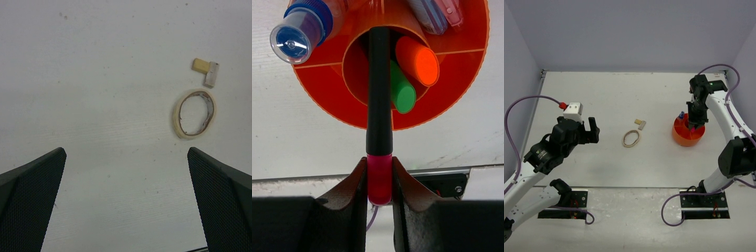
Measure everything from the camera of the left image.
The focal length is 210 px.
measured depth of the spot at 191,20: 437 millimeters
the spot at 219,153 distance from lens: 389 millimeters
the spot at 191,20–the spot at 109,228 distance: 445 millimeters
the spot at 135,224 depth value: 345 millimeters
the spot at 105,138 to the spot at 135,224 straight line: 156 millimeters
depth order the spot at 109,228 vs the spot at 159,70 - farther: the spot at 159,70
